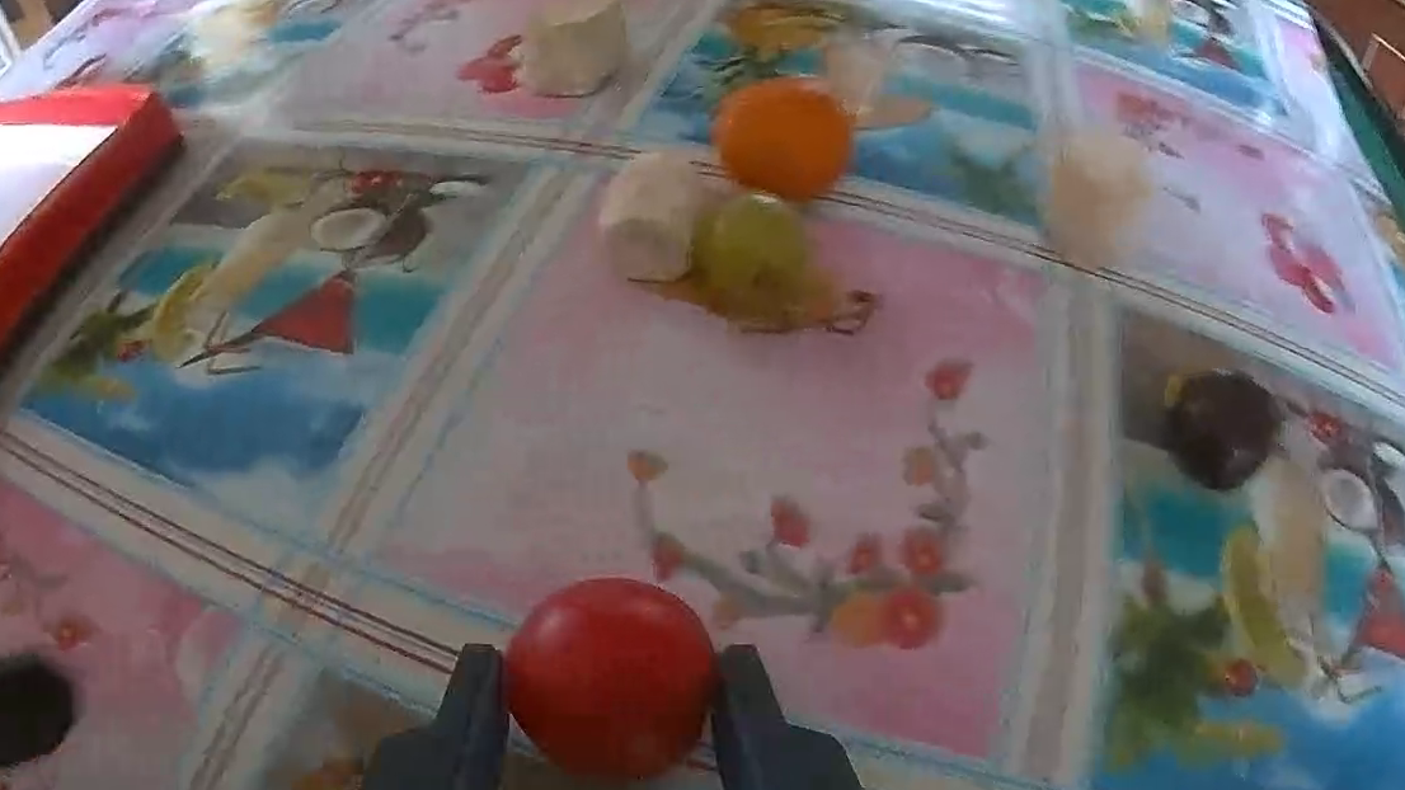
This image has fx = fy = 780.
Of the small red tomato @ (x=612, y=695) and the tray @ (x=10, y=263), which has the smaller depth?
The small red tomato is nearer.
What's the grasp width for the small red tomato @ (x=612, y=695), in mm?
Around 31 mm, I'd say.
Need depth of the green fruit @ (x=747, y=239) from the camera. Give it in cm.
Estimated at 16.3 cm.
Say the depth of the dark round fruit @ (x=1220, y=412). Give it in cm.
I'd estimate 13.0 cm.
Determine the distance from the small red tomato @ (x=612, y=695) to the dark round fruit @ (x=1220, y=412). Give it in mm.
Looks like 142 mm.
